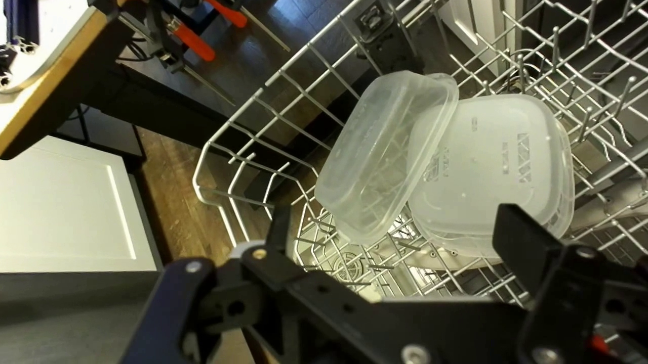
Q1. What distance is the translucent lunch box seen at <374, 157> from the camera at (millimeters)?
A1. 401 mm

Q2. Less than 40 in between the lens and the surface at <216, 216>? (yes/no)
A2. no

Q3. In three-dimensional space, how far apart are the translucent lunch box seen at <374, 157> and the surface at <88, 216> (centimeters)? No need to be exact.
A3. 112 cm

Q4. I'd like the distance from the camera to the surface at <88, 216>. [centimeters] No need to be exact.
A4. 117 cm

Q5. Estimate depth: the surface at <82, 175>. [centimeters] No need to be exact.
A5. 125 cm

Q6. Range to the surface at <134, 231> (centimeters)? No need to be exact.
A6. 130 cm

